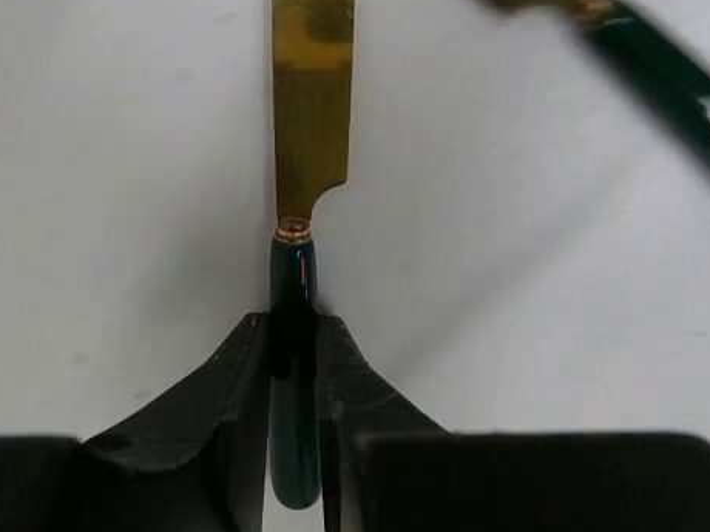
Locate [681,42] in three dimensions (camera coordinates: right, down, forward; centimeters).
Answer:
(6.2, -4.3, 11.8)

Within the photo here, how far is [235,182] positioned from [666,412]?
12.3 centimetres

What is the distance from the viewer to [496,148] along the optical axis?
0.422 ft

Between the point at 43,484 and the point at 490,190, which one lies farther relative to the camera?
the point at 490,190

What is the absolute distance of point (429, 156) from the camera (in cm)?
12.9

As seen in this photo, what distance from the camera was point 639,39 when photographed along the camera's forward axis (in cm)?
11.5

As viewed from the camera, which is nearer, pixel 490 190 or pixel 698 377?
pixel 490 190

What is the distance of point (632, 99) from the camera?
0.123 metres

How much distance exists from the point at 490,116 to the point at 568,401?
78mm

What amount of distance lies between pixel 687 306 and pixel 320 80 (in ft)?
0.325

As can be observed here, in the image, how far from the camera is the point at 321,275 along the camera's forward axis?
0.467 feet

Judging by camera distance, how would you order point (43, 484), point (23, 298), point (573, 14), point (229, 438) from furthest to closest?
point (23, 298) > point (573, 14) > point (229, 438) > point (43, 484)

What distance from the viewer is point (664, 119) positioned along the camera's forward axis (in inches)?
4.90

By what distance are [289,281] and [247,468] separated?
0.049 metres

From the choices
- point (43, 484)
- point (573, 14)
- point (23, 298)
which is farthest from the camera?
point (23, 298)

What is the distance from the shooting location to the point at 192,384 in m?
0.097

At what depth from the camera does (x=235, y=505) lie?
8.1 cm

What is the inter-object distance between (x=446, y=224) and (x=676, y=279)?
2.15 inches

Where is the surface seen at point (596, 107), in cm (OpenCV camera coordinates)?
(4.9, -3.2, 12.4)

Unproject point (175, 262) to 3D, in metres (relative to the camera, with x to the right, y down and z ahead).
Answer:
(-0.043, -0.001, 0.142)

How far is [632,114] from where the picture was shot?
0.409ft

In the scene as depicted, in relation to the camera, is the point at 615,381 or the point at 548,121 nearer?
the point at 548,121

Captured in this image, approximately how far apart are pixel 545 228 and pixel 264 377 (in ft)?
0.228
